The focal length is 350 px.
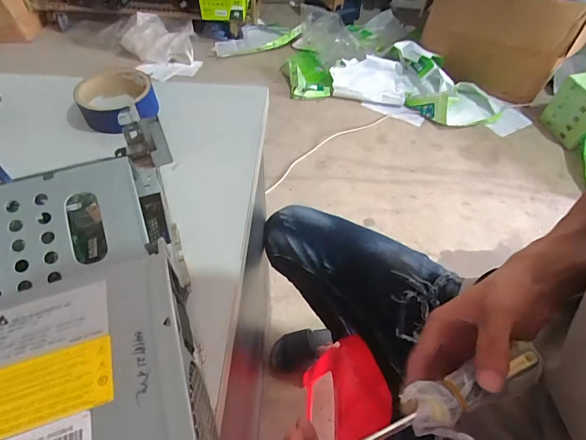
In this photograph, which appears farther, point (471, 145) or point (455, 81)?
point (455, 81)

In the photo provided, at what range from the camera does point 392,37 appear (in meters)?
2.386

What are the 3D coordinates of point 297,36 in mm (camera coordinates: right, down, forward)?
(26, -1115, 2141)

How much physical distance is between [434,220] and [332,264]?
0.908m

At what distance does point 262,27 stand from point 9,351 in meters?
2.434

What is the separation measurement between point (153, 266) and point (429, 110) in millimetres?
1800

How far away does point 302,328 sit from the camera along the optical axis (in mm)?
1018

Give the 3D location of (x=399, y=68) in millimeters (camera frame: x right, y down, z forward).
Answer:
(570, -808, 1896)

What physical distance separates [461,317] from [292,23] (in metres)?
2.326

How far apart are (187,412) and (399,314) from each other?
1.259ft

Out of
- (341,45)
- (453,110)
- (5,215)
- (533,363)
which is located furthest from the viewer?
(341,45)

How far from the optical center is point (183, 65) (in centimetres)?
191.5

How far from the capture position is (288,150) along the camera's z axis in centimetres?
153.0

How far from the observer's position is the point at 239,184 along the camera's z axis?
461mm

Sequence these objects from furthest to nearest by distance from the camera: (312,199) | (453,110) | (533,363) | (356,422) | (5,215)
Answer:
(453,110) > (312,199) > (356,422) > (533,363) > (5,215)

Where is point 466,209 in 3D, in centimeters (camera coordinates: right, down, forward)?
(68.2, -4.3, 139.7)

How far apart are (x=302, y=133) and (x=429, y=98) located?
0.703 meters

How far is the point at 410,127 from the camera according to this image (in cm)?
168.0

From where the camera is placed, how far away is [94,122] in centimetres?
40.7

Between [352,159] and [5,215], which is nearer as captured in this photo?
[5,215]

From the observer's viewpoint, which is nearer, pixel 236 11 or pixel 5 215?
pixel 5 215

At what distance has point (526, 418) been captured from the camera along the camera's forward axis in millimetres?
328

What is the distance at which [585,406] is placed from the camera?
0.249 meters
